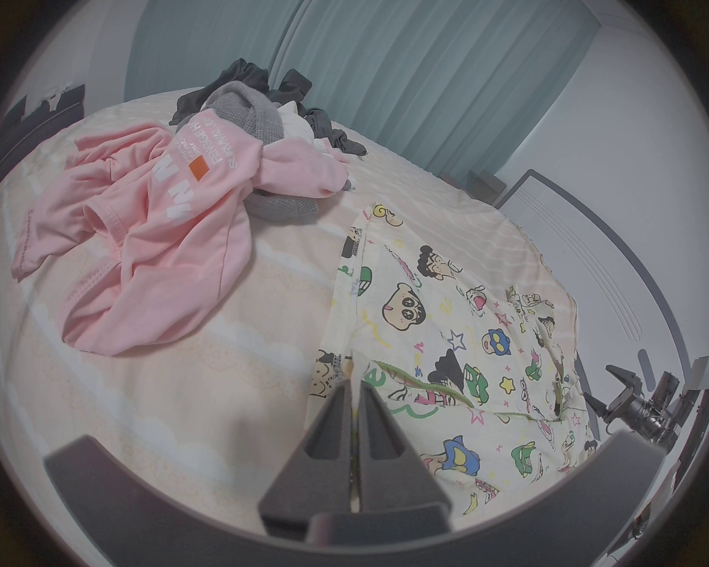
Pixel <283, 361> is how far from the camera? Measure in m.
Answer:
0.116 m or so.
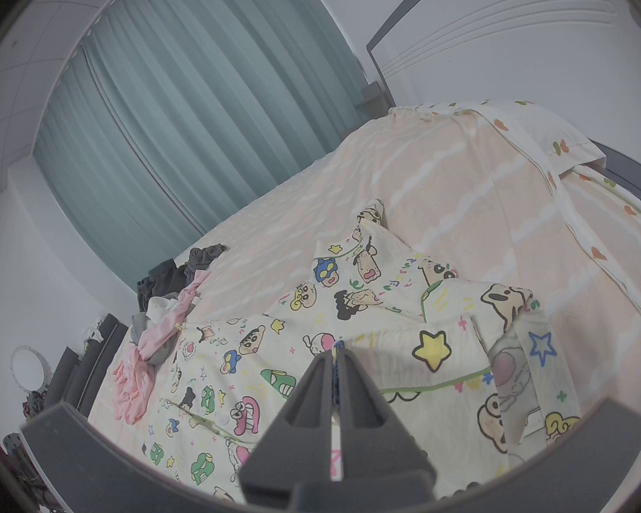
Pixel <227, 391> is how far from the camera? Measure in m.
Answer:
0.215 m or so.
